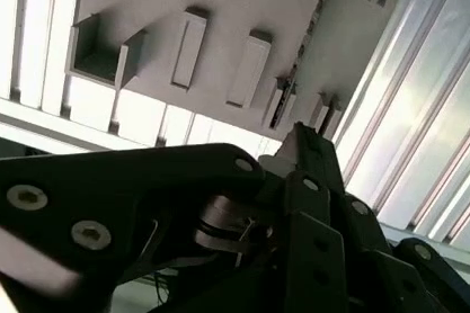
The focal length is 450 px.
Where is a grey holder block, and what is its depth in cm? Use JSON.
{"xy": [95, 62], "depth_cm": 31.7}
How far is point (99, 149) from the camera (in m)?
0.379
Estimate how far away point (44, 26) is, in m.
0.326
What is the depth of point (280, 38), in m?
0.322
